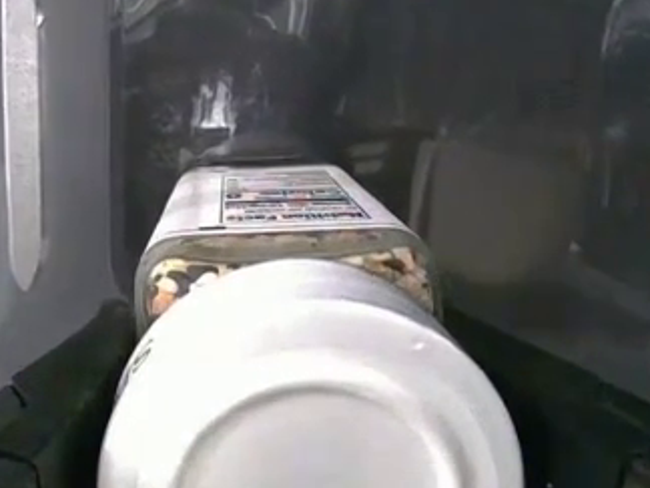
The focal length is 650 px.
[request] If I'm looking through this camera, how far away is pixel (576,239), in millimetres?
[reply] 208
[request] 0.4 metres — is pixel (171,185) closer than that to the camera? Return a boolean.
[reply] true
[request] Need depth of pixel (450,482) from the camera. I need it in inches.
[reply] 2.6
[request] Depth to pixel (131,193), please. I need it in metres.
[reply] 0.183
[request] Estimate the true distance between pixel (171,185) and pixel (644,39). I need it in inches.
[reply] 5.5
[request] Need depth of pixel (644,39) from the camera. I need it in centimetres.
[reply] 19.6
